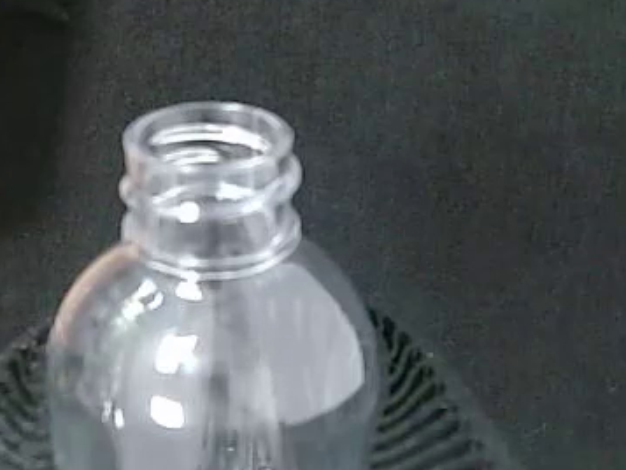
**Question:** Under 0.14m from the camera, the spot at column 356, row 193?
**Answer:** No.

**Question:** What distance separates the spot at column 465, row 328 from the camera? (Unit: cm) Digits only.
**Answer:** 27.2

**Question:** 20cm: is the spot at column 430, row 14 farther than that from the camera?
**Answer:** Yes.

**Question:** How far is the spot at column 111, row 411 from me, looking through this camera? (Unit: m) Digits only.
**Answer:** 0.107

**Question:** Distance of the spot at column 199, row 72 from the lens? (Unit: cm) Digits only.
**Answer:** 25.4

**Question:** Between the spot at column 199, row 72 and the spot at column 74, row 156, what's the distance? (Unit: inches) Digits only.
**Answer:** 1.9

